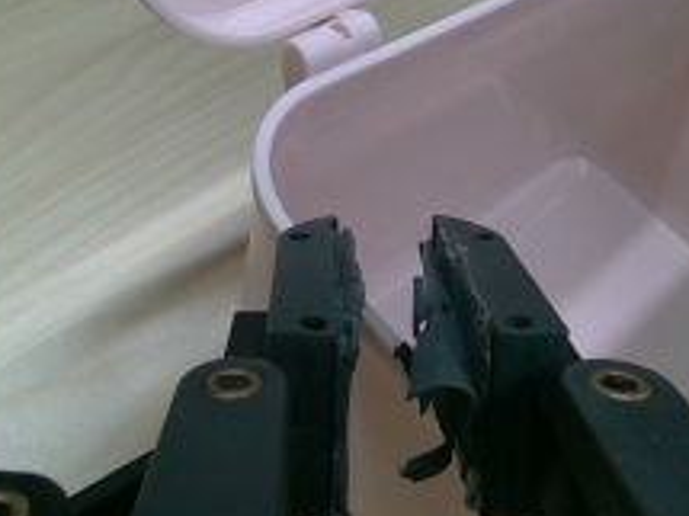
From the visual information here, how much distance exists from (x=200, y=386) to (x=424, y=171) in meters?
0.15

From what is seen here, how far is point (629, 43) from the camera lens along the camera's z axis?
24.6cm

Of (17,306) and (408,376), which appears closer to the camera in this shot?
(408,376)

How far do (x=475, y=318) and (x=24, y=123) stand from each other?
0.783 ft

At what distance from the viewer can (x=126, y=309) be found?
235 millimetres

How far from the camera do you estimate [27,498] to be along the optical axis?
0.06m

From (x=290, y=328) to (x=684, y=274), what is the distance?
0.863ft

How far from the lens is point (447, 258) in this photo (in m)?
0.10

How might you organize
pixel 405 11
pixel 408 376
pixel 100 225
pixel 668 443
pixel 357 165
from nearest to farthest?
1. pixel 668 443
2. pixel 408 376
3. pixel 357 165
4. pixel 100 225
5. pixel 405 11

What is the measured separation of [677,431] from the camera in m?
0.07

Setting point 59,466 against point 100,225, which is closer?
point 59,466

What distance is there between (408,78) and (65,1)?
0.22 metres

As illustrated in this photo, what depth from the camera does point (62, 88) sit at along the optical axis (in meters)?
0.28

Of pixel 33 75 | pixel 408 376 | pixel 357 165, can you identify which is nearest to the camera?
pixel 408 376

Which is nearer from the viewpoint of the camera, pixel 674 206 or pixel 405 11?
pixel 674 206

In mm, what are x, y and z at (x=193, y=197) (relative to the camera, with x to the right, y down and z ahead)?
(-58, -23, 266)

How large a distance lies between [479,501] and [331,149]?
8.7 centimetres

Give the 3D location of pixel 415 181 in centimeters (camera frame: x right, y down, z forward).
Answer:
(2.1, -2.3, 21.1)

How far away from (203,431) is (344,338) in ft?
0.07

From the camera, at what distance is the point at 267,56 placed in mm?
314

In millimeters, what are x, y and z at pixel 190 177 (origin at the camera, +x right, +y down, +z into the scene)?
(-60, -31, 269)

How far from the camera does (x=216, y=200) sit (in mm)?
267

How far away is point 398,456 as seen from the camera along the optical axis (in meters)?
0.11
